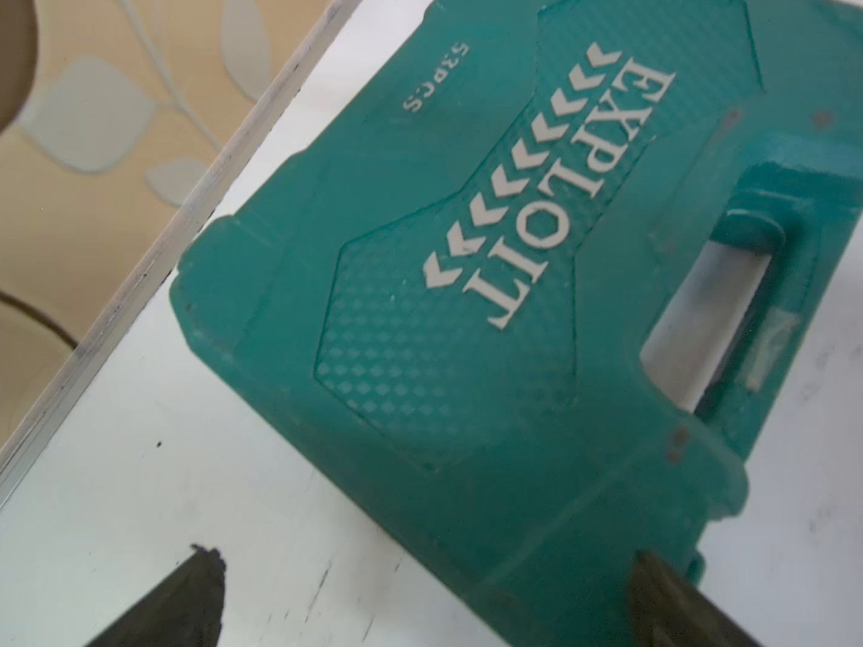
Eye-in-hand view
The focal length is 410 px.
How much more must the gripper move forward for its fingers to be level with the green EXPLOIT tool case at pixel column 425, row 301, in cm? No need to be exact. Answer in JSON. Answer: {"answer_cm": 6}
